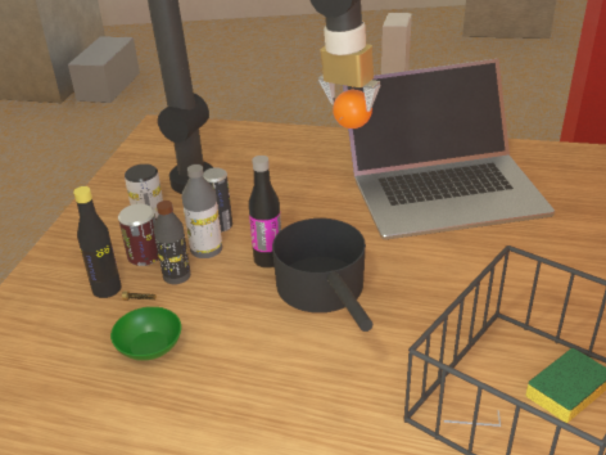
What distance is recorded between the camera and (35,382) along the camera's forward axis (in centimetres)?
122.7

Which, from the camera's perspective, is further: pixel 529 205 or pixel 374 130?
pixel 374 130

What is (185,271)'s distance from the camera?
1428 millimetres

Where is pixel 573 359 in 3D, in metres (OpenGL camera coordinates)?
(0.418, -0.206, -1.203)

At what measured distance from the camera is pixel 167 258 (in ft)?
4.579

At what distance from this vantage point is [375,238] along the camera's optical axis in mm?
1533

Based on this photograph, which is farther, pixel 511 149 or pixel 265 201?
pixel 511 149

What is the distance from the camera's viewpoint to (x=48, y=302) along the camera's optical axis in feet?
4.590

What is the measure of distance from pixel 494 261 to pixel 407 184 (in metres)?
0.489

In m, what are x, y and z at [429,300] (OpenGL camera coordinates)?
(0.228, -0.133, -1.375)

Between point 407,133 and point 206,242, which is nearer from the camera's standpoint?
point 206,242

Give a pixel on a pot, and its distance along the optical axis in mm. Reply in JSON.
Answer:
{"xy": [321, 255], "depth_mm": 1480}

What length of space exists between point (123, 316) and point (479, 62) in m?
0.996

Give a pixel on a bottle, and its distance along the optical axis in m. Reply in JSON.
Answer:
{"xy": [263, 214], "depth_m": 1.390}

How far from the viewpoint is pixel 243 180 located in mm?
1737

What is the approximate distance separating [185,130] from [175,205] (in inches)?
7.04

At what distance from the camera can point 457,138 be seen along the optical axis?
1.738 m

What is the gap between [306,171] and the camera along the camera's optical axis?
1.758 meters

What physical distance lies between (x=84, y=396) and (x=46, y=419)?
0.072 meters
